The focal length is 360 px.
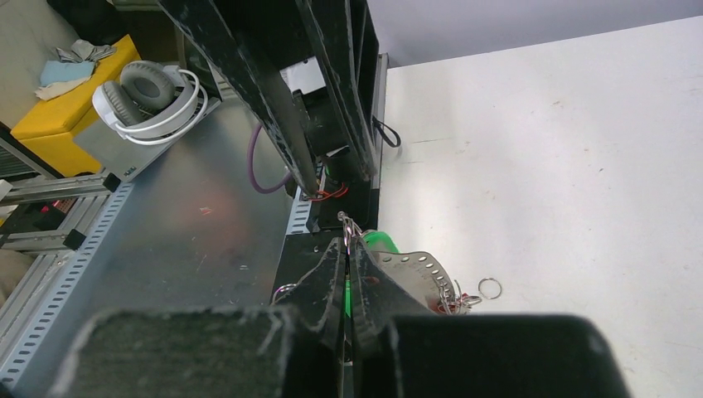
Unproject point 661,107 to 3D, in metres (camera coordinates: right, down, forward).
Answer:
(0.404, -0.123, 0.462)

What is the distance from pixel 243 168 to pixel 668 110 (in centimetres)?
61.0

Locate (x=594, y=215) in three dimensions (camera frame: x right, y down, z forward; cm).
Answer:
(26.9, 1.4, 39.4)

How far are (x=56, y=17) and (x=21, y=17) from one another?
20.8 centimetres

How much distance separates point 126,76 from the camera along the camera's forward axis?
71.4 centimetres

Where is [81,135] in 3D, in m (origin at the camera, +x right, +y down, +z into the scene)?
(-0.565, -0.139, 0.740)

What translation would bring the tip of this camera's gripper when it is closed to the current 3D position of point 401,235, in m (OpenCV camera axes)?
(0.062, 0.023, 0.293)

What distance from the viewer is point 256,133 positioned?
623 millimetres

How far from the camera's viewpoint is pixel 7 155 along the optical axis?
6.916ft

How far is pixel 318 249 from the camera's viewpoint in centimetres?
45.8

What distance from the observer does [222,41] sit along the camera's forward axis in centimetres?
13.5

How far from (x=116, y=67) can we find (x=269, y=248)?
2266 mm

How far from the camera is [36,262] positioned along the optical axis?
59.0cm

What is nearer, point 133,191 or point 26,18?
point 133,191

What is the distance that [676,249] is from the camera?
351 mm

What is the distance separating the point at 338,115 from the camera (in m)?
0.151

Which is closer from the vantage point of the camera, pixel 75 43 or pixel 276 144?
pixel 276 144

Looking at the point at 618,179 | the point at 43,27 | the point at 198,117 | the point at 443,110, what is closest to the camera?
the point at 618,179

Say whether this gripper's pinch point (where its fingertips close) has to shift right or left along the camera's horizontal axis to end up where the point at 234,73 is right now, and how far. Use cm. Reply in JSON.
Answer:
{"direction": "left", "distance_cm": 4.6}

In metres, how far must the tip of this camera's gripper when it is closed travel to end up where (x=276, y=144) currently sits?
0.053

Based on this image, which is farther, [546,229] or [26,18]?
[26,18]

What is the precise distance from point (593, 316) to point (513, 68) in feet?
1.353

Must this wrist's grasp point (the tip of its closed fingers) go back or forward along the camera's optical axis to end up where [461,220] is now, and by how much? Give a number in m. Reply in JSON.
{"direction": "forward", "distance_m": 0.284}

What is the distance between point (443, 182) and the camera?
475mm

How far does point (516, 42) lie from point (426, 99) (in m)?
0.247

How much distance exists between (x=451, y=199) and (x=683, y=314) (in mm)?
243

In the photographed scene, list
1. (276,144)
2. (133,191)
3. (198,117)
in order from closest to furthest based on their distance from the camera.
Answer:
(276,144) → (133,191) → (198,117)
